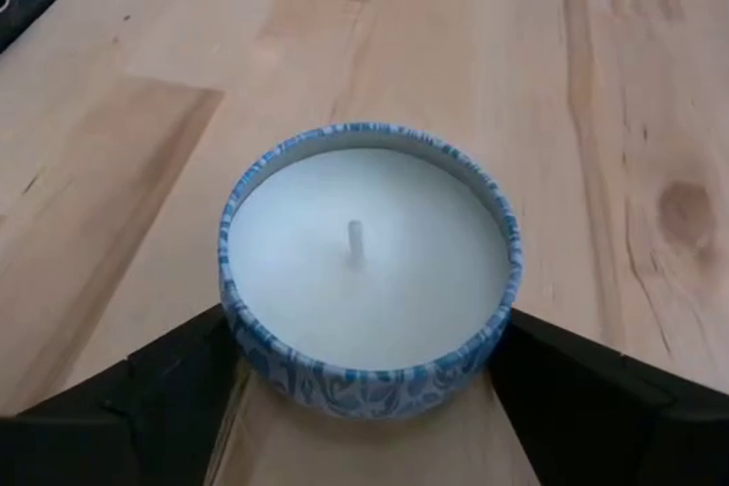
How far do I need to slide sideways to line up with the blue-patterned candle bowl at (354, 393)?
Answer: left 0.5 centimeters
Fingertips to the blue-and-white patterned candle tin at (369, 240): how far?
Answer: 2.3 centimeters
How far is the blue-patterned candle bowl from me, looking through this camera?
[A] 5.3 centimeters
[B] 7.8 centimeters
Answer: B
